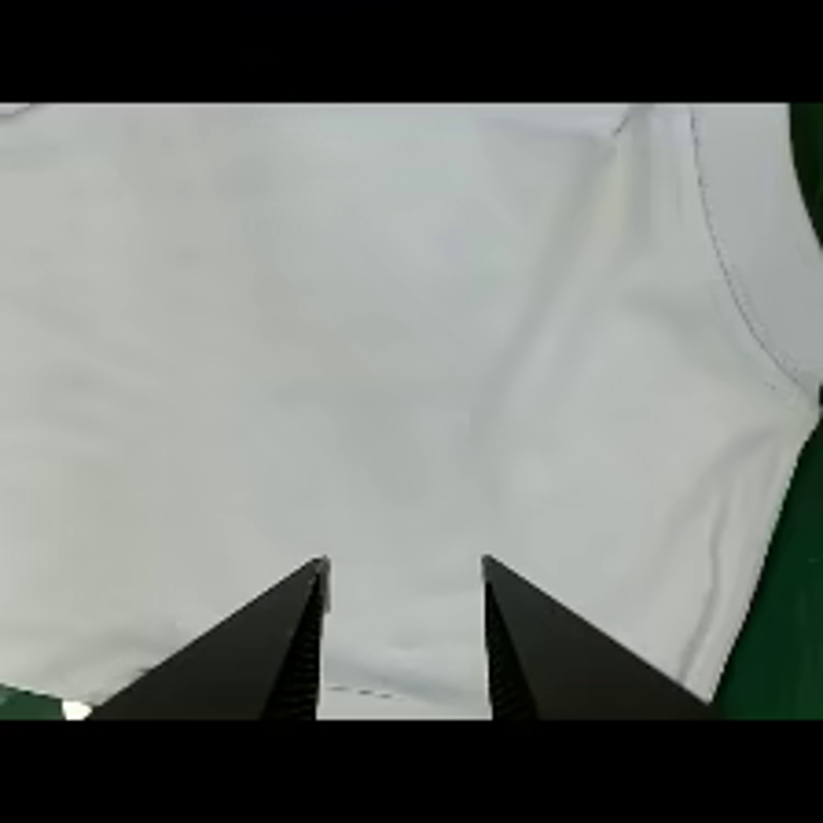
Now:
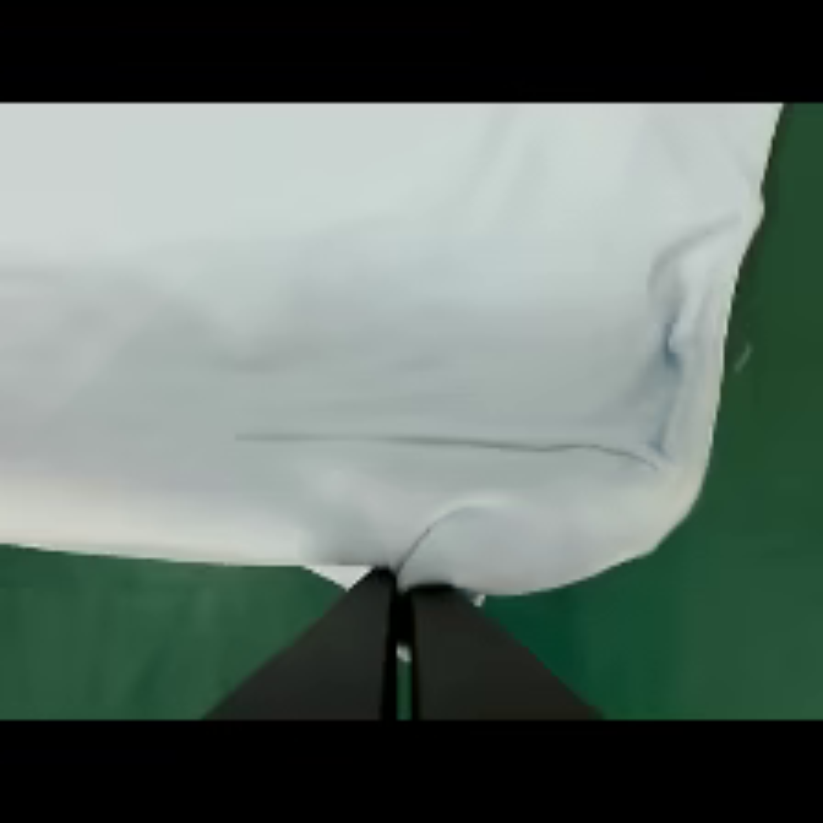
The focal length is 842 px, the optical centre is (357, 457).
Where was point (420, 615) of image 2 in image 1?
on the gripper
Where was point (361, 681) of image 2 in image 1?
on the gripper
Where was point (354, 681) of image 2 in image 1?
on the gripper
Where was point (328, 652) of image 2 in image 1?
on the gripper
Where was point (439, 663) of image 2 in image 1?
on the gripper
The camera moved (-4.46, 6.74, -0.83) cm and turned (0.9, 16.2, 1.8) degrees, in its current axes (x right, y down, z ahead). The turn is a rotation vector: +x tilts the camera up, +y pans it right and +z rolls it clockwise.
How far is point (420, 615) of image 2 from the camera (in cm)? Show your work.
Match in image 1: it moves with the camera, so can't triangulate
Depth ≈ 14.0 cm
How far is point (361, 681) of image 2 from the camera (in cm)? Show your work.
Match in image 1: it moves with the camera, so can't triangulate
Depth ≈ 11.4 cm
